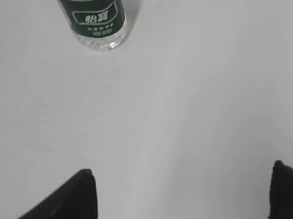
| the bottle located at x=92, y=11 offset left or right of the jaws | left 8.1 centimetres |
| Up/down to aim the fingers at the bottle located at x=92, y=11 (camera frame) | up |
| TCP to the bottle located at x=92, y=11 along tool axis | 22.9 centimetres |
